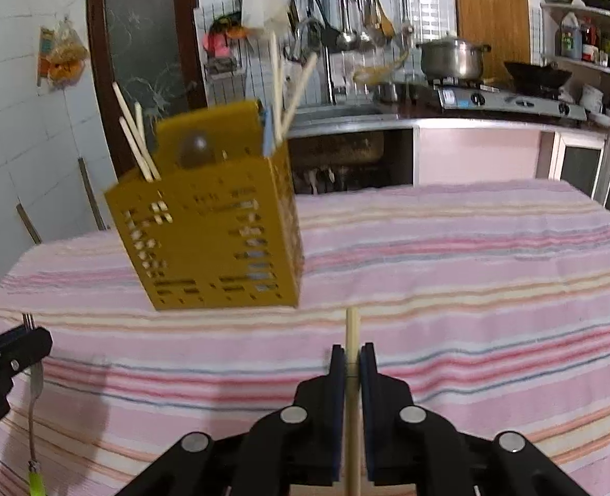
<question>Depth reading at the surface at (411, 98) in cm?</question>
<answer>123.2 centimetres</answer>
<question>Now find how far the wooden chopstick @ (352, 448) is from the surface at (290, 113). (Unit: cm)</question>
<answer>24.5 centimetres</answer>
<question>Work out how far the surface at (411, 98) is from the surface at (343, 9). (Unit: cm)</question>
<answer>50.5 centimetres</answer>
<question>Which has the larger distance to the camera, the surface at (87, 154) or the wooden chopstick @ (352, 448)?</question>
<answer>the surface at (87, 154)</answer>
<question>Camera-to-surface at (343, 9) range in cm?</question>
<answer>108.7 centimetres</answer>
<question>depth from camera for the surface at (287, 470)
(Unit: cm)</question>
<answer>5.9 centimetres</answer>
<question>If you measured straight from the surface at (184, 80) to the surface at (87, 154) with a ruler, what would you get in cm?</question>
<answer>72.6 centimetres</answer>
